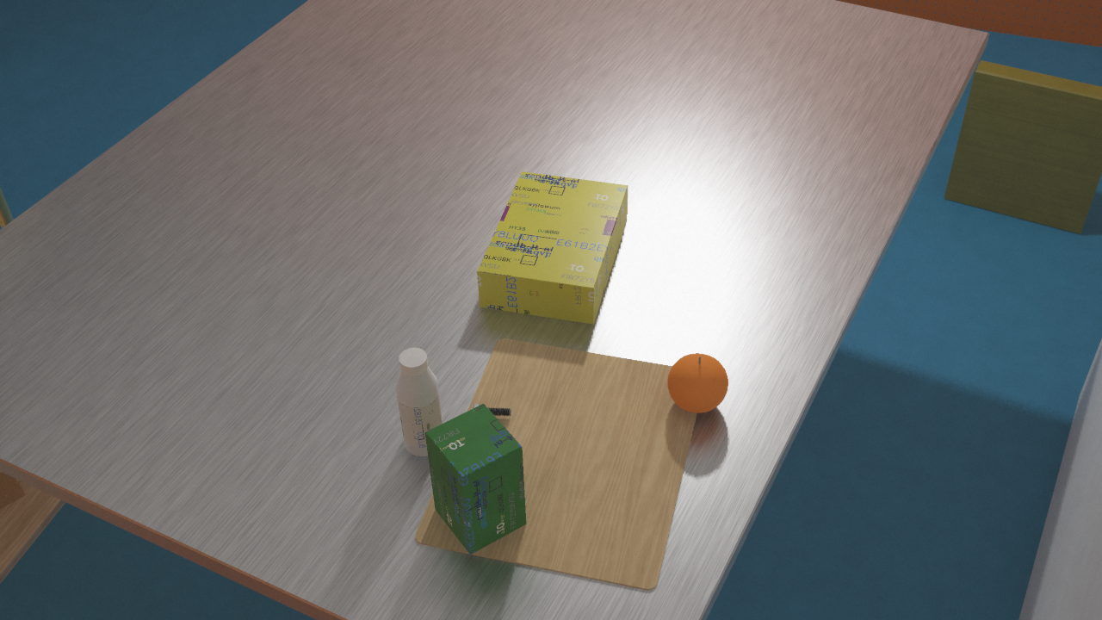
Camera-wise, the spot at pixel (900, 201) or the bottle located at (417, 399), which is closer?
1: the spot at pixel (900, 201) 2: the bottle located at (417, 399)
2
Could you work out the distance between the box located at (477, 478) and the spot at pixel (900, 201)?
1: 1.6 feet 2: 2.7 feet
2
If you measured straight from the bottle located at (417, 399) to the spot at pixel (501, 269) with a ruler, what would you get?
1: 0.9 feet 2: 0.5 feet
1
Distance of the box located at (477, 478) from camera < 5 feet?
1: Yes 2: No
1
